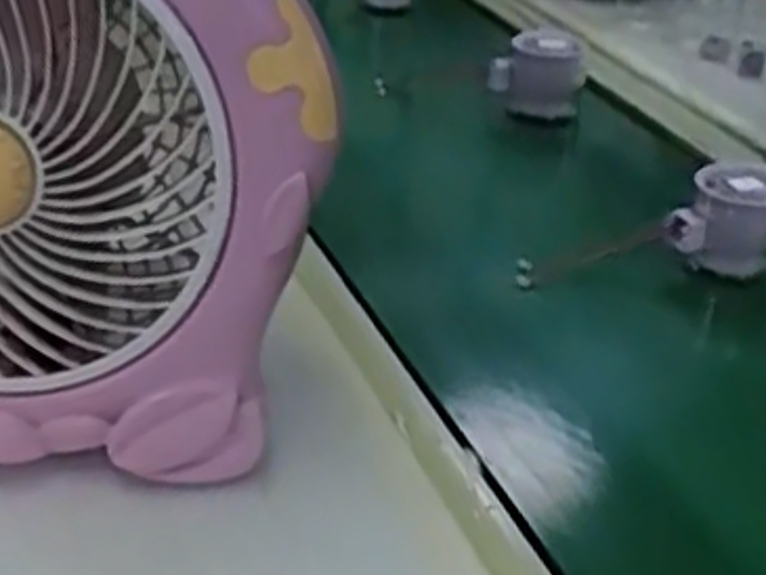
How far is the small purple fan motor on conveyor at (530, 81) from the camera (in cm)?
92.4
